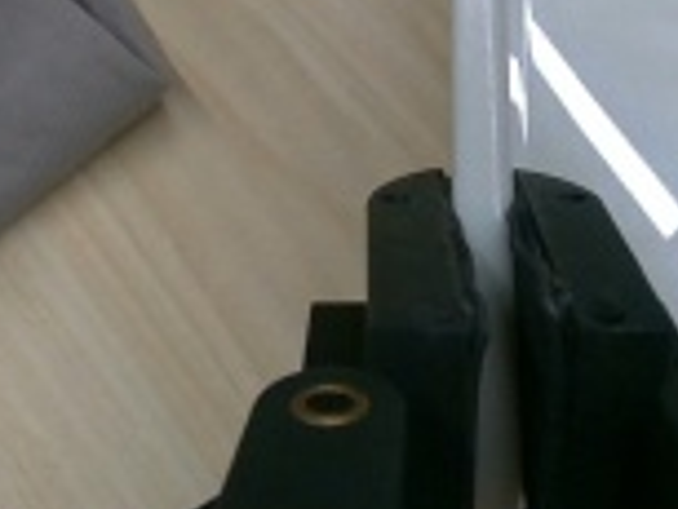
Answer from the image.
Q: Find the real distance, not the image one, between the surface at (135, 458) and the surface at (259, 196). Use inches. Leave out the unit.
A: 2.1
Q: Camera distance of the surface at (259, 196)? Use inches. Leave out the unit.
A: 7.3
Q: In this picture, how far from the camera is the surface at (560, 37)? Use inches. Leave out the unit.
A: 7.4
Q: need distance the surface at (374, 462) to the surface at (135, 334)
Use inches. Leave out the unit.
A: 4.7
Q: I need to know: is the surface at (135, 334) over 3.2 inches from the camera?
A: yes
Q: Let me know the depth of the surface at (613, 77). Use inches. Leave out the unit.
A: 7.3
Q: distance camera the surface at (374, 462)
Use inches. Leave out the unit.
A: 2.6
